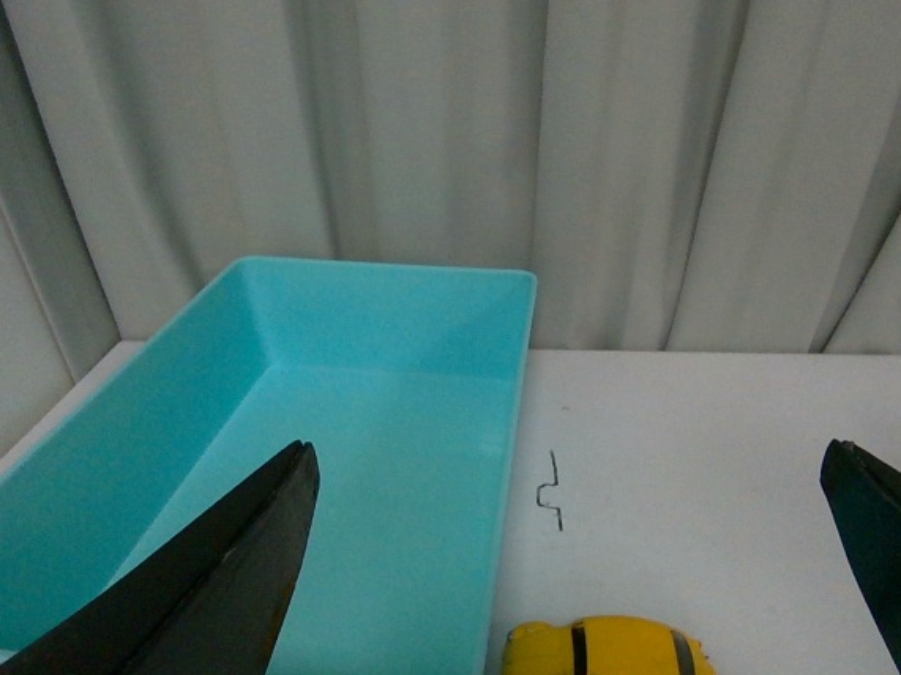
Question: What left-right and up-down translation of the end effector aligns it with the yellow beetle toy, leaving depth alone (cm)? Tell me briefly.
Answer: I'd say 4.2 cm right and 22.5 cm down.

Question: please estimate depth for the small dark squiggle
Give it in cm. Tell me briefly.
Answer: That's 45.6 cm.

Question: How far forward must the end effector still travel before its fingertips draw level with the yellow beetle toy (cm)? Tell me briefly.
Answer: Roughly 10.3 cm ahead of the tips.

